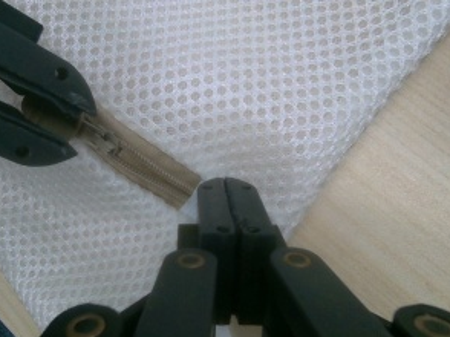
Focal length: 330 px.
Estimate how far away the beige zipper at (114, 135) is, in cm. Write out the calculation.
Actual size ≈ 1.3 cm
Endpoints: (102, 156), (122, 123)
Size in the image = √((122 - 102)² + (156 - 123)²) = 39 px
Depth = focal length × actual size / size in the image = 330 × 1.3 / 39 = 11.0 cm
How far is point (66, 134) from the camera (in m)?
0.096
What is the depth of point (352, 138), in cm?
10.1
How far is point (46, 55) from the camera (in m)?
0.075
